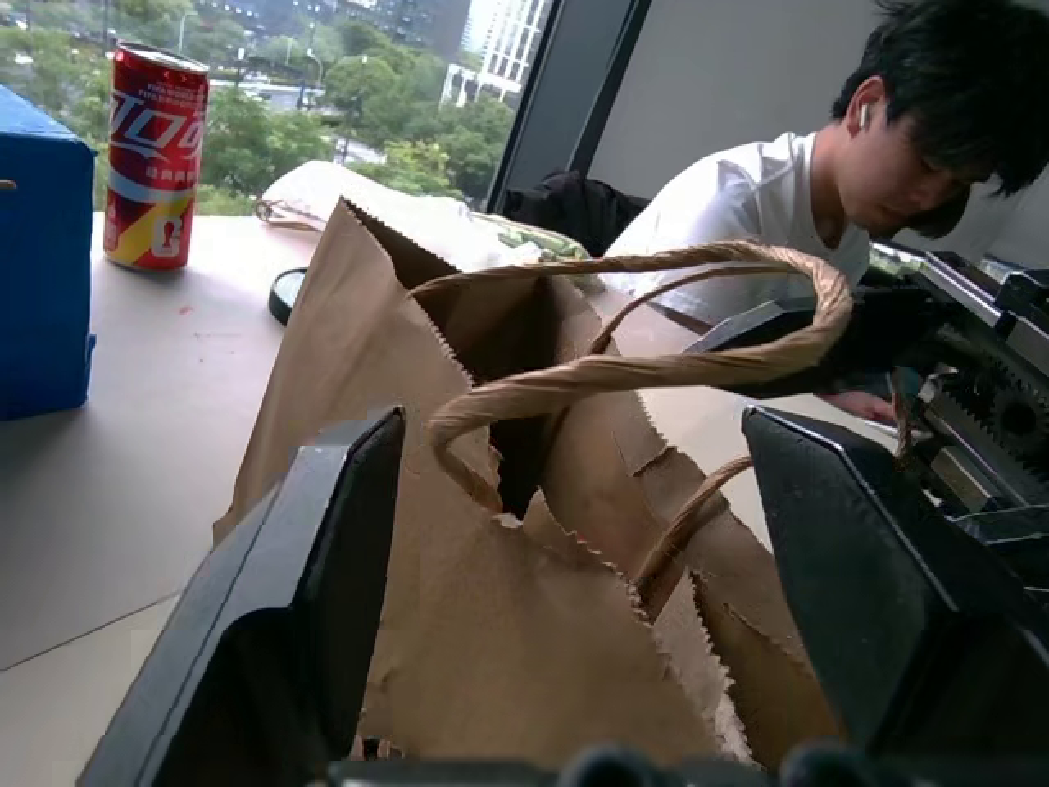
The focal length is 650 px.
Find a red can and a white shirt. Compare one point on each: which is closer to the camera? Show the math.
Red can: pixel (153, 156), depth ≈ 41.6 cm
White shirt: pixel (746, 204), depth ≈ 88.3 cm
Depths: 41.6 < 88.3
Closer to the camera: red can
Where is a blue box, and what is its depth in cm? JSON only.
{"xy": [41, 271], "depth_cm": 26.1}
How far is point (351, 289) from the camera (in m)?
0.189
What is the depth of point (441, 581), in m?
0.133
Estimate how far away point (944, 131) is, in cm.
74.4
